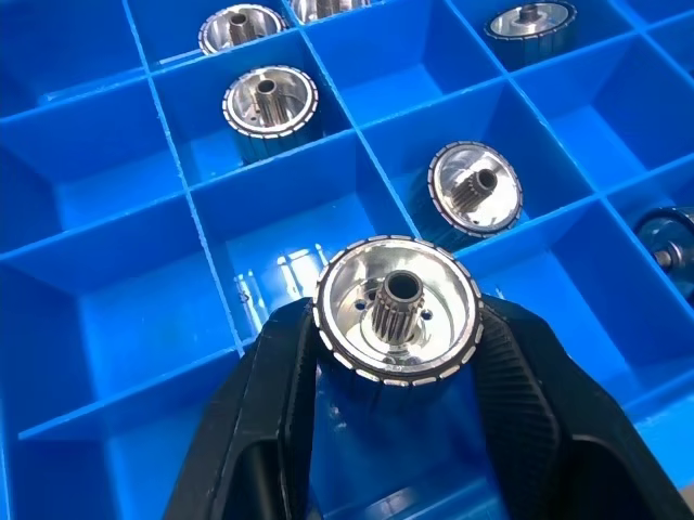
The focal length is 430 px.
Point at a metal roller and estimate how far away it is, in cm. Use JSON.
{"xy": [398, 306], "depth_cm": 8.1}
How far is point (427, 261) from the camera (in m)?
0.09
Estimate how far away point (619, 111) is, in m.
0.17
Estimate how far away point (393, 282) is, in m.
0.09
